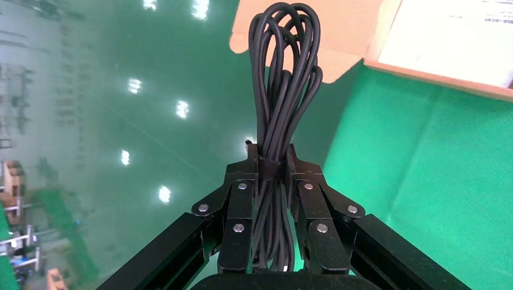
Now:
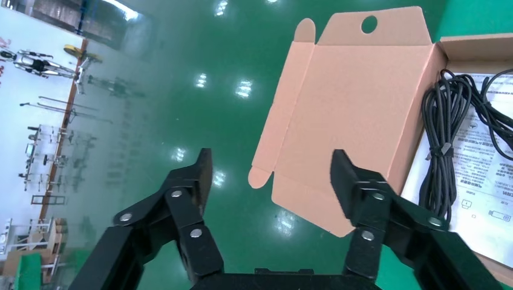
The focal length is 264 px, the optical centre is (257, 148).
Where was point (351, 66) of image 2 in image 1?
out of view
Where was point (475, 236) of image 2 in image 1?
[461, 53]
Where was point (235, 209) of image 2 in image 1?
[217, 78]
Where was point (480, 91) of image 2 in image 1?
out of view
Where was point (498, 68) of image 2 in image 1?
out of view
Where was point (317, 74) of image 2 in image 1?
out of view
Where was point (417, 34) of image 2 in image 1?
out of view
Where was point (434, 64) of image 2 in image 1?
out of view
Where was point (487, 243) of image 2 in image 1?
[472, 57]
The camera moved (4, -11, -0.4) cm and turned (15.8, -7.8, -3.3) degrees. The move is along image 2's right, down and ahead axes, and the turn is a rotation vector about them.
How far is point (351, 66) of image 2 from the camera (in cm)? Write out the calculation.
Same point in image 1: out of view, so can't triangulate
Depth ≈ 37.6 cm
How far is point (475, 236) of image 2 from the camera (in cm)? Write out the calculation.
Same point in image 1: (461, 53)
Lens distortion: small
With the camera's turn undone = (461, 53) rotated by (-15.8, 7.8, 3.3) degrees = (515, 136)
Disparity in y = 136 - 236 = -100 px
Pixels from centre = 136 - 148 = -12 px
Depth = (focal length × move down - pixels from centre × move ahead) / disparity = (264 × (-11) - (-12) × (-0.4)) / (-100) = (-2904 - 4.8) / (-100) = -2908.8 / (-100) = 29.1 cm
